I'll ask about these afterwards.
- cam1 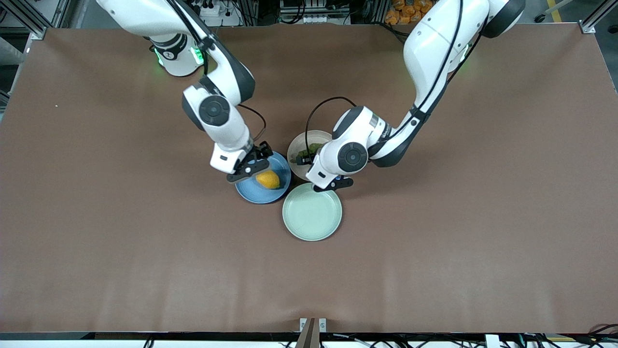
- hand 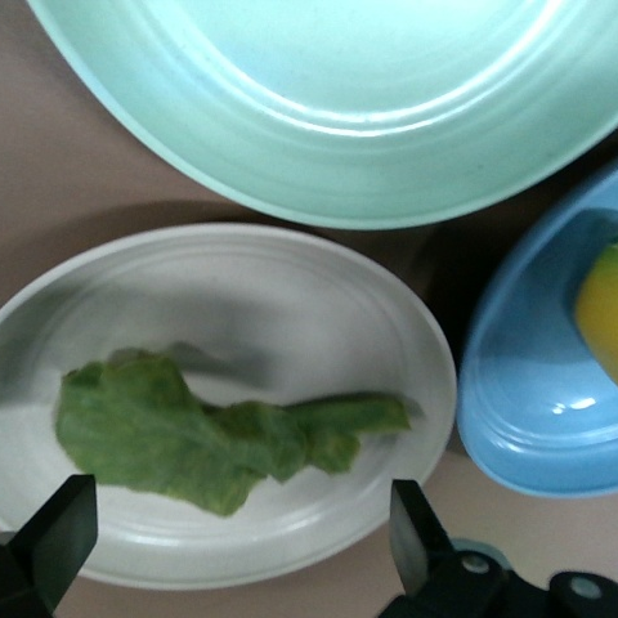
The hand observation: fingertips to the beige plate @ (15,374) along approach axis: 2 cm.
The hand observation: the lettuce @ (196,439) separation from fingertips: 5 cm.
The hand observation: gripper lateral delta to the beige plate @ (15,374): 9 cm to the left.
